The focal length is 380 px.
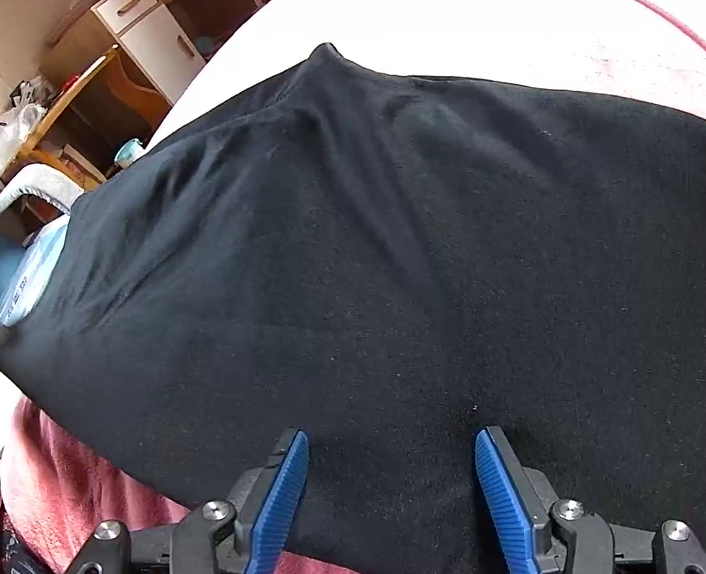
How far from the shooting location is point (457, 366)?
121 millimetres

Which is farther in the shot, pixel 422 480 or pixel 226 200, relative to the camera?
pixel 226 200

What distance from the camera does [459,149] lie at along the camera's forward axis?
156mm

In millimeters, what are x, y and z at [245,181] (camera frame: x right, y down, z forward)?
(-59, -58, 199)

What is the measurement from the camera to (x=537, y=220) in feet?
0.43

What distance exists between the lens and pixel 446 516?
0.10 metres

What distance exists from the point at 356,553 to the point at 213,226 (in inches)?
6.54

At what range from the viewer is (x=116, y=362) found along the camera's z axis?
180 millimetres

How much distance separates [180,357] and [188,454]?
45 mm

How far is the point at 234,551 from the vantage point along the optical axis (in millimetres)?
62

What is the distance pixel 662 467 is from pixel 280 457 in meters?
0.12

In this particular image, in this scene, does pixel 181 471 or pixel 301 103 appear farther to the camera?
pixel 301 103

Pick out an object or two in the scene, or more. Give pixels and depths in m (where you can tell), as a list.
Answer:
- bed (517,12)
- pants (425,272): 0.138 m

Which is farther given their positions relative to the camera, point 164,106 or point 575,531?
point 164,106

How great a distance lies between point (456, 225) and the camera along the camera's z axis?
141 mm

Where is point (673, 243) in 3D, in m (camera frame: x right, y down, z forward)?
(0.117, -0.021, 0.105)

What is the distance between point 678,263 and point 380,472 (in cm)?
13.0

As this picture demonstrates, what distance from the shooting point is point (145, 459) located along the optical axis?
0.15 m
